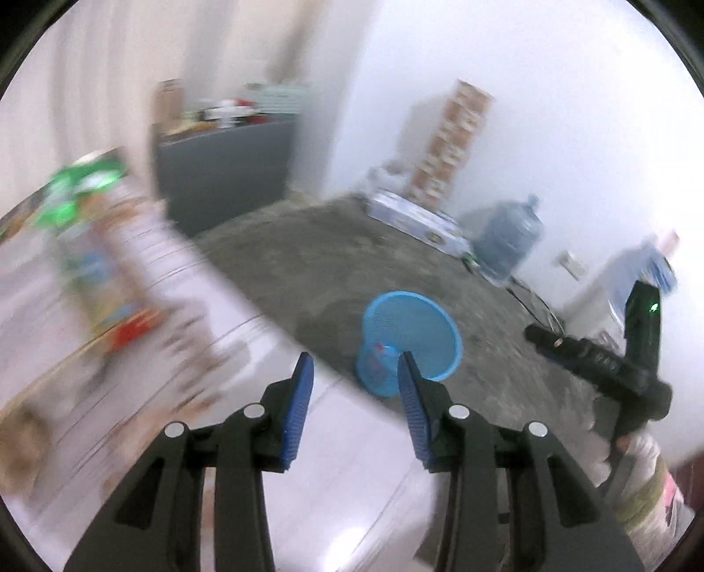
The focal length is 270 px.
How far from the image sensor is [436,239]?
1.275m

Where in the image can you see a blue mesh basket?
(434, 326)

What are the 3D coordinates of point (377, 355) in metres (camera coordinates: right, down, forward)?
(0.060, 0.142, 0.647)

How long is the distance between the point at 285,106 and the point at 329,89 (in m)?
0.208

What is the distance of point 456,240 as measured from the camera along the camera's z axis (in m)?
1.247

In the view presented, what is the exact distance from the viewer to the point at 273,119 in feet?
2.859

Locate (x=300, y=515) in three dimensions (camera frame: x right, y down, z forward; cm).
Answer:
(-3.8, 15.8, 14.7)

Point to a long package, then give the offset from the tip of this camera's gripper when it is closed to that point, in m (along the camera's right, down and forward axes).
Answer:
(414, 220), offset (0.298, -0.405, 1.126)

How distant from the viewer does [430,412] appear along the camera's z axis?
8.2cm

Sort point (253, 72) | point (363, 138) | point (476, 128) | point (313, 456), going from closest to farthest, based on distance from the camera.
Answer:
point (313, 456) → point (253, 72) → point (476, 128) → point (363, 138)

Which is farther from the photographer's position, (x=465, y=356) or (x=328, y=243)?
(x=328, y=243)

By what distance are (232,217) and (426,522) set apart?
1191mm

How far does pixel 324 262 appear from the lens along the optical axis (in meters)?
1.035

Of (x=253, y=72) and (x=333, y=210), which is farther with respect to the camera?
(x=333, y=210)

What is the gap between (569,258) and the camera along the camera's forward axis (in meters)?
1.116

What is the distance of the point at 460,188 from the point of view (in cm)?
131.4

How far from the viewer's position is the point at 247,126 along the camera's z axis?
0.790 m

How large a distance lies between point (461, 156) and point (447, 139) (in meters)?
0.110

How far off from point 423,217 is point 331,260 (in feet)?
1.792

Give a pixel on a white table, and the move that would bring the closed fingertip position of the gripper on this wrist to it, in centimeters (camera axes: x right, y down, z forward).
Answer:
(343, 467), offset (-0.6, 9.6, 5.0)
